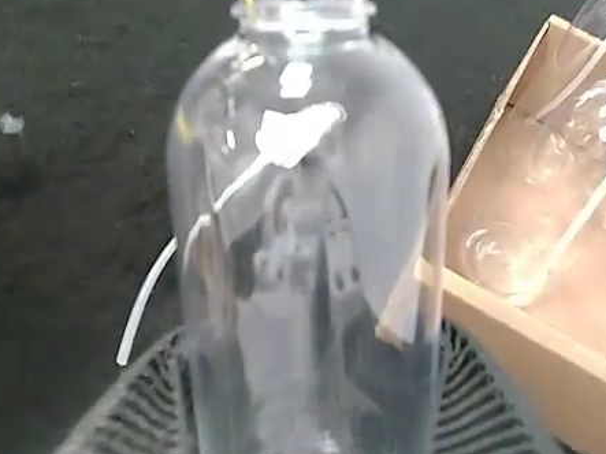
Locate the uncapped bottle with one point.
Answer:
(312, 245)

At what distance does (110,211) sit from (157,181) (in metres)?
0.020

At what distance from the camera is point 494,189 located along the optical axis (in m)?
0.249

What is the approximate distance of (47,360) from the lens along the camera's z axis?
20.0 cm

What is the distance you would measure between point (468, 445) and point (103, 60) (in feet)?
0.665

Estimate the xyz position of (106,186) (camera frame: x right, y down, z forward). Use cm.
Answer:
(-7.0, -1.4, 22.9)

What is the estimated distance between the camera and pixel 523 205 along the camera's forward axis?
0.247m

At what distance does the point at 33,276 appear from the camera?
8.31 inches

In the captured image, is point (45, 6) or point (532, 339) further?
point (45, 6)

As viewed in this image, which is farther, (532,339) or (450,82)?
(450,82)

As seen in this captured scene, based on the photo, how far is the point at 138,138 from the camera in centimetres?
23.8

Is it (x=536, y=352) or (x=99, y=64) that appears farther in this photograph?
(x=99, y=64)

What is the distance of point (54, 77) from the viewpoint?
0.802 feet

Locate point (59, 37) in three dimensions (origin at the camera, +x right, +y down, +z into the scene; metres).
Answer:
(-0.095, -0.074, 0.252)

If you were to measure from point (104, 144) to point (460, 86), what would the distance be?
0.488 feet

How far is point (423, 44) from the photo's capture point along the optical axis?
0.905 ft

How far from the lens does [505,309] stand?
17.8cm

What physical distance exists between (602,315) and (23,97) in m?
0.232
